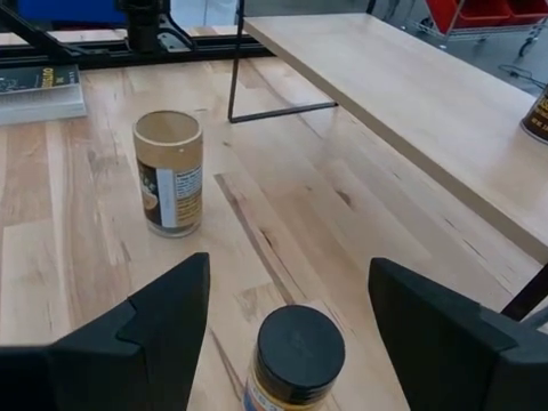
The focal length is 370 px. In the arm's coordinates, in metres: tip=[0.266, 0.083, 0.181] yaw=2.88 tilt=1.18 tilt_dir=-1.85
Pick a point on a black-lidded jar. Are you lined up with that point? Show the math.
Black-lidded jar: at (297, 364)
Spot straight below the gripper: (268, 399)
Offset right in the picture ≈ 0.012 m
Offset up in the picture ≈ 0.012 m
Picture right, in the arm's axes = (cos(yaw), sin(yaw)) = (cos(2.88), sin(2.88)) = (-0.966, 0.259)
Picture up, in the arm's axes = (-sin(yaw), cos(yaw)) = (-0.259, -0.966)
Move = offset right × picture right + offset up × picture up = 0.012 × (-0.966, 0.259) + 0.012 × (-0.259, -0.966) = (-0.015, -0.008) m
Target = tip + move = (0.266, 0.083) + (-0.015, -0.008) = (0.251, 0.075) m
Distance to move = √((-0.015)² + (-0.008)²) = 0.017 m
Lined up (within 0.02 m)? 0.017 < 0.02, so yes
